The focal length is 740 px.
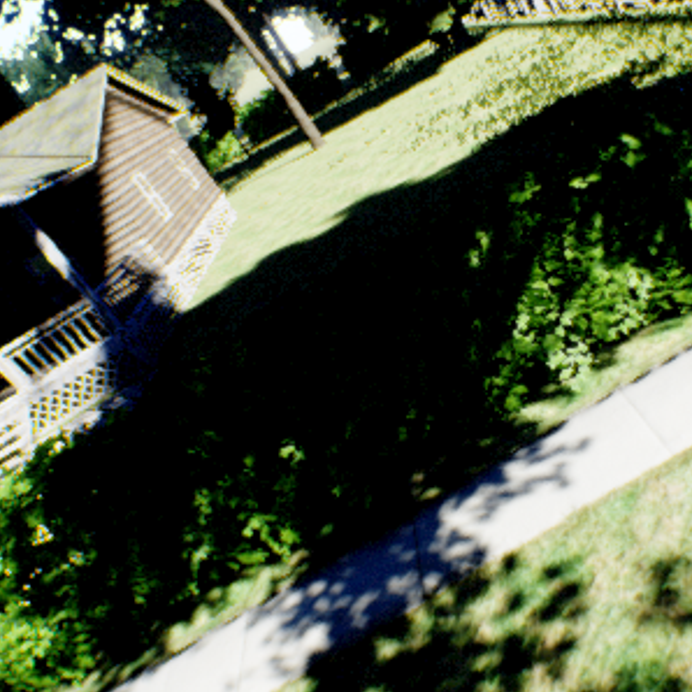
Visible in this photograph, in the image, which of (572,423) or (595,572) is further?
(572,423)

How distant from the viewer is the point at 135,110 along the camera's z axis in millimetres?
27421

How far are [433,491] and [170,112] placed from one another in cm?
2717

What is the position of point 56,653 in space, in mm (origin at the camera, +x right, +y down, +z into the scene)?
(-2797, 3065, 8328)

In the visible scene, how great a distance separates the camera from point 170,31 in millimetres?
79371

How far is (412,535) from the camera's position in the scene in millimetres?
6687

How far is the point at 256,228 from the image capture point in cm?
2655

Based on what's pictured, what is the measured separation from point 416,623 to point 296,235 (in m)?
16.8

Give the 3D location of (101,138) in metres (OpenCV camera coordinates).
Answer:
(-6.87, -6.12, 22.96)

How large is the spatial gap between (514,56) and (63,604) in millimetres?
24841

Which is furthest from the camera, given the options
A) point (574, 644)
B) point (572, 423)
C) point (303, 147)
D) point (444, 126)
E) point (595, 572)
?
point (303, 147)

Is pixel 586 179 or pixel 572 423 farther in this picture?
pixel 572 423

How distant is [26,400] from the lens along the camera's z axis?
18404 mm

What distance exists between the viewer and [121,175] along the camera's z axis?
74.8 feet

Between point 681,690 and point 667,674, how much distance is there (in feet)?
0.45

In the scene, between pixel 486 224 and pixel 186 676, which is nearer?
pixel 486 224

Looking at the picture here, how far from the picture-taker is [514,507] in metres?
6.11

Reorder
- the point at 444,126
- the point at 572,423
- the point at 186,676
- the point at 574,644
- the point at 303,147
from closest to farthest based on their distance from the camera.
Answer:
the point at 574,644 → the point at 572,423 → the point at 186,676 → the point at 444,126 → the point at 303,147

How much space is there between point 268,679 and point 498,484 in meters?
2.43

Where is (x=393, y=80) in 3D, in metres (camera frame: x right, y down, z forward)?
(3.16, -16.63, 45.62)

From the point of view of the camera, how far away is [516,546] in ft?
18.8

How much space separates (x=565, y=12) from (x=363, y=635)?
1117 inches

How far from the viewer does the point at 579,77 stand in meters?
17.8
